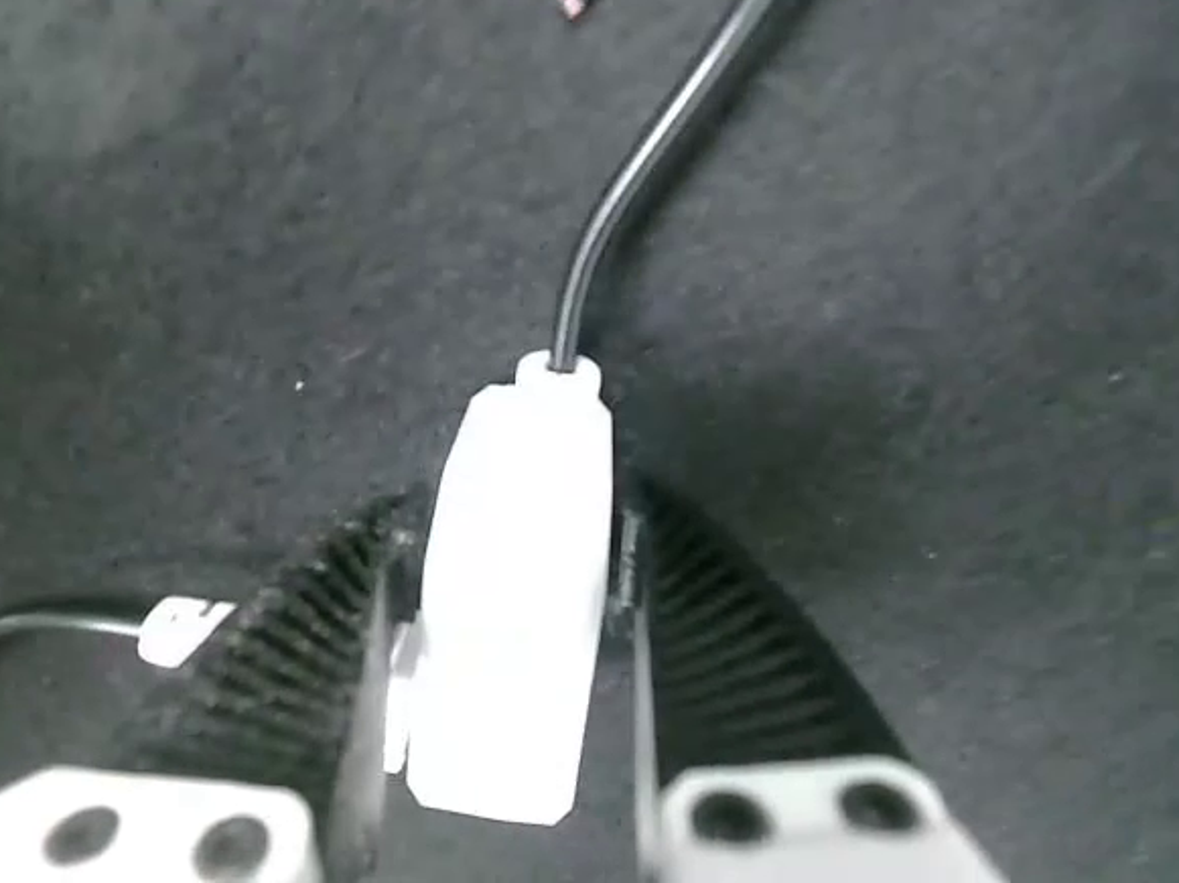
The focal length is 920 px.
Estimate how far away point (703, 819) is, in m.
0.076
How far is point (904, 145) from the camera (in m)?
0.108
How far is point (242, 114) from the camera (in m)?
0.111
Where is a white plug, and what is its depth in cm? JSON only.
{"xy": [526, 583], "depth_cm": 10.4}
